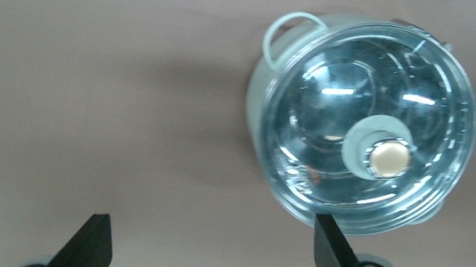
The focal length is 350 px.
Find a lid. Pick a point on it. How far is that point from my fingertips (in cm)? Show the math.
Where the fingertips would meet: pixel (213, 221), depth ≈ 16.4 cm
Lid: pixel (368, 131), depth ≈ 33.2 cm
Forward = object depth - fingertip depth = 33.2 - 16.4 = 16.8 cm
Right of the fingertips ≈ 13.9 cm
Down from the fingertips ≈ -2.3 cm
Distance = √(forward² + right² + down²) = √(16.8² + 13.9² + (-2.3)²) = 21.9 cm
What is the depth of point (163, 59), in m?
0.480
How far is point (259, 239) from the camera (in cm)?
55.4
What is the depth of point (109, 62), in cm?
47.8
